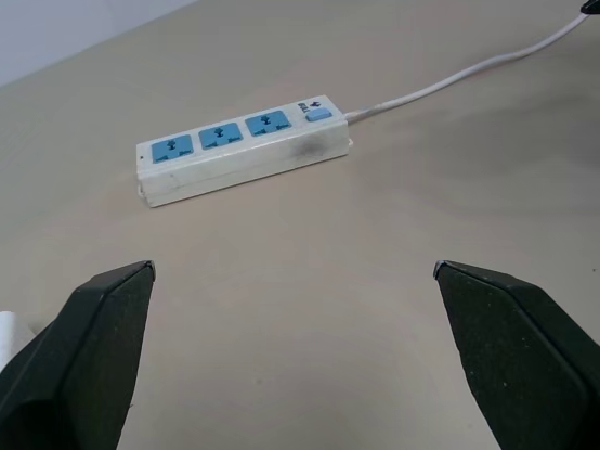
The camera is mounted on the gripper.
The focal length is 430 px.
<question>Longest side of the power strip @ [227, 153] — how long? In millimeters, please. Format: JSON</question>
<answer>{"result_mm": 161}</answer>
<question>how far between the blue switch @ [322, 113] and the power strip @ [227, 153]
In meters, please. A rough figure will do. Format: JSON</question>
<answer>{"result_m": 0.08}</answer>
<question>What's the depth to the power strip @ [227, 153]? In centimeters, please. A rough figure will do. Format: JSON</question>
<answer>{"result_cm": 32}</answer>
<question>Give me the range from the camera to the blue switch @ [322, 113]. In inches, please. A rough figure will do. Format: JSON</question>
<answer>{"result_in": 13}</answer>
